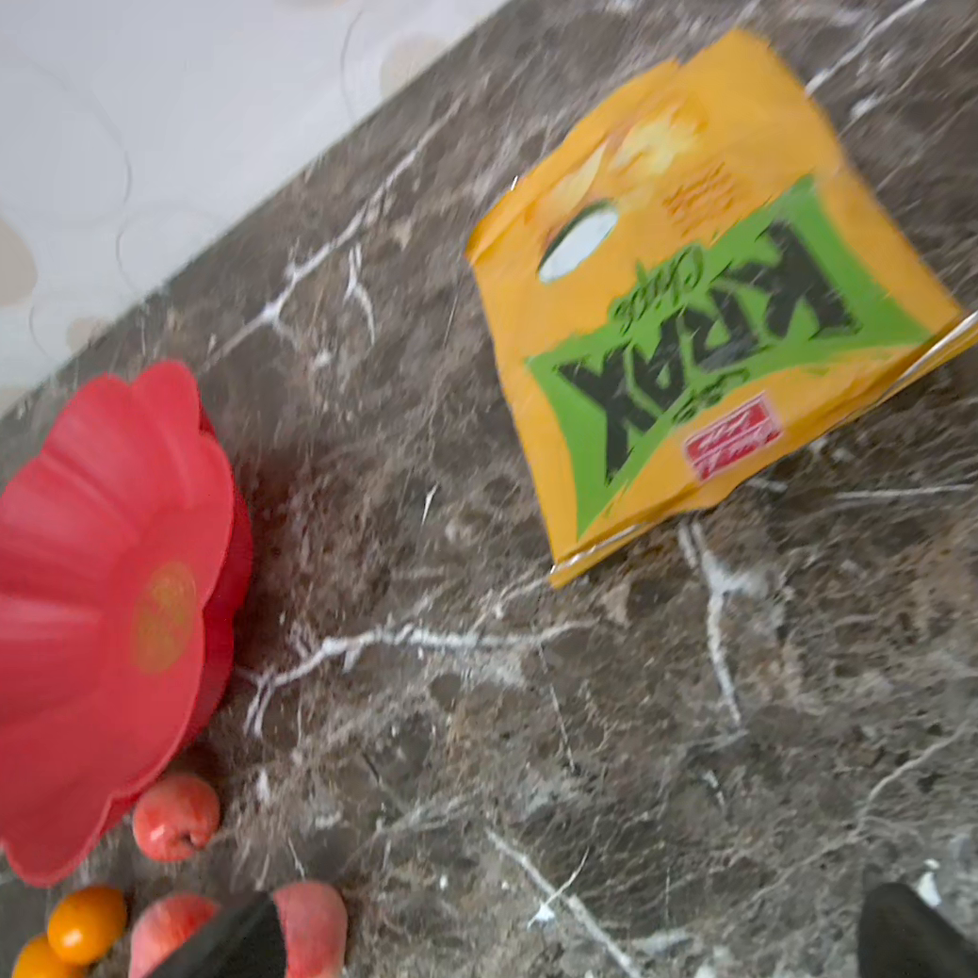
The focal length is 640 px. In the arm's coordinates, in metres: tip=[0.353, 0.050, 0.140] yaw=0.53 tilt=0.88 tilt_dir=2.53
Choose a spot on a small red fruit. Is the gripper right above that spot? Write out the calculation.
Small red fruit: pixel (314, 916)
Spot straight below the gripper: (757, 850)
Gap right in the picture ~ -0.167 m
Gap up in the picture ~ -0.027 m
Picture right, in the arm's axes = (cos(yaw), sin(yaw)) = (cos(0.53), sin(0.53)) = (0.863, 0.506)
Picture up, in the arm's axes = (-sin(yaw), cos(yaw)) = (-0.506, 0.863)
Move = gap right * picture right + gap up * picture up = -0.167 * (0.863, 0.506) + (-0.027) * (-0.506, 0.863) = (-0.130, -0.108) m
Goal = tip + move = (0.353, 0.050) + (-0.130, -0.108) = (0.223, -0.058) m
Distance to move = sqrt((-0.130)**2 + (-0.108)**2) = 0.169 m
Lined up (within 0.02 m)? 0.169 >= 0.02, so no
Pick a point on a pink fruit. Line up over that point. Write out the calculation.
Pink fruit: pixel (175, 810)
Spot straight below the gripper: (757, 850)
Gap right in the picture ~ -0.257 m
Gap up in the picture ~ 0.007 m
Picture right, in the arm's axes = (cos(yaw), sin(yaw)) = (cos(0.53), sin(0.53)) = (0.863, 0.506)
Picture up, in the arm's axes = (-sin(yaw), cos(yaw)) = (-0.506, 0.863)
Move = gap right * picture right + gap up * picture up = -0.257 * (0.863, 0.506) + 0.007 * (-0.506, 0.863) = (-0.225, -0.124) m
Goal = tip + move = (0.353, 0.050) + (-0.225, -0.124) = (0.128, -0.074) m
Distance to move = sqrt((-0.225)**2 + (-0.124)**2) = 0.257 m
Lined up before moving (within 0.02 m)? 0.257 >= 0.02, so no
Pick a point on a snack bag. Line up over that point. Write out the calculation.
Snack bag: pixel (709, 296)
Spot straight below the gripper: (757, 850)
Gap right in the picture ~ 0.004 m
Gap up in the picture ~ 0.177 m
Picture right, in the arm's axes = (cos(yaw), sin(yaw)) = (cos(0.53), sin(0.53)) = (0.863, 0.506)
Picture up, in the arm's axes = (-sin(yaw), cos(yaw)) = (-0.506, 0.863)
Move = gap right * picture right + gap up * picture up = 0.004 * (0.863, 0.506) + 0.177 * (-0.506, 0.863) = (-0.086, 0.155) m
Goal = tip + move = (0.353, 0.050) + (-0.086, 0.155) = (0.267, 0.205) m
Distance to move = sqrt((-0.086)**2 + 0.155**2) = 0.177 m
Lined up before moving (within 0.02 m)? 0.177 >= 0.02, so no
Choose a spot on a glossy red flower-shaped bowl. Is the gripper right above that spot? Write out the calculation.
Glossy red flower-shaped bowl: pixel (94, 642)
Spot straight below the gripper: (757, 850)
Gap right in the picture ~ -0.399 m
Gap up in the picture ~ 0.096 m
Picture right, in the arm's axes = (cos(yaw), sin(yaw)) = (cos(0.53), sin(0.53)) = (0.863, 0.506)
Picture up, in the arm's axes = (-sin(yaw), cos(yaw)) = (-0.506, 0.863)
Move = gap right * picture right + gap up * picture up = -0.399 * (0.863, 0.506) + 0.096 * (-0.506, 0.863) = (-0.393, -0.119) m
Goal = tip + move = (0.353, 0.050) + (-0.393, -0.119) = (-0.040, -0.069) m
Distance to move = sqrt((-0.393)**2 + (-0.119)**2) = 0.411 m
Lined up (within 0.02 m)? 0.411 >= 0.02, so no
